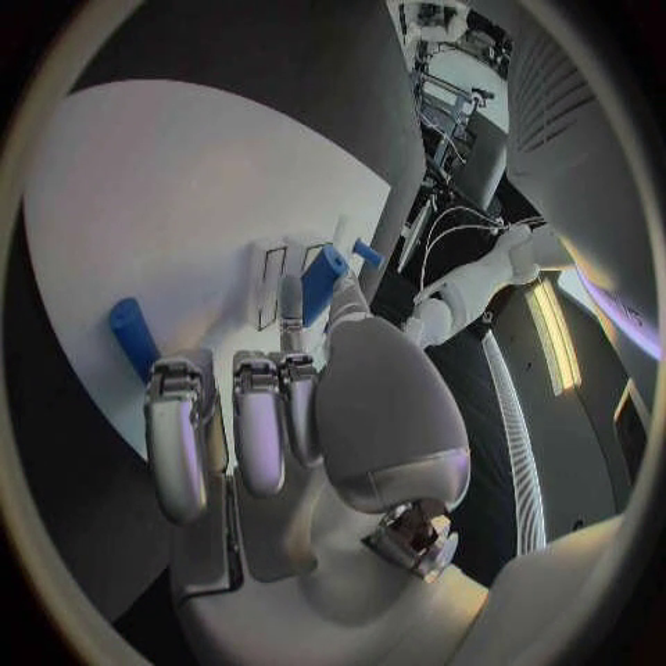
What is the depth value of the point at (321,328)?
305 millimeters
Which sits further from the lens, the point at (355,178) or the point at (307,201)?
the point at (355,178)
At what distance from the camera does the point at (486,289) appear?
339 millimeters
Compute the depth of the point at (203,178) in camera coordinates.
62 millimeters
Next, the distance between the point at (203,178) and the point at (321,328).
252 millimeters
